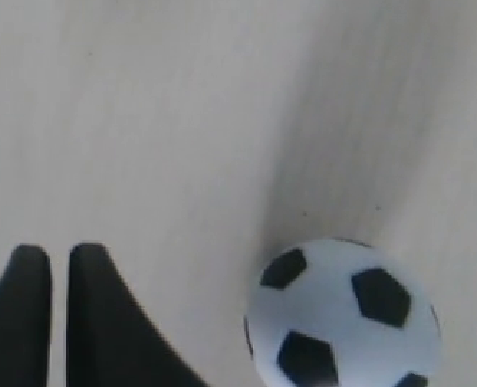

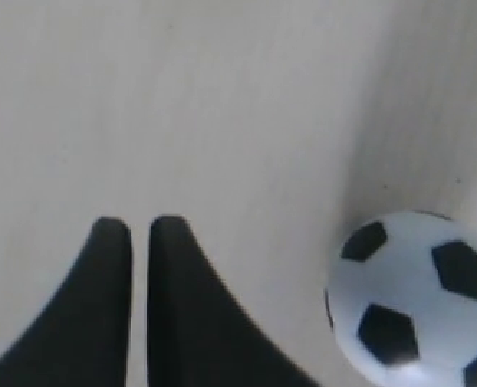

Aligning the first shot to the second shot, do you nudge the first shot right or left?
right
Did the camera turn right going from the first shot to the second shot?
no
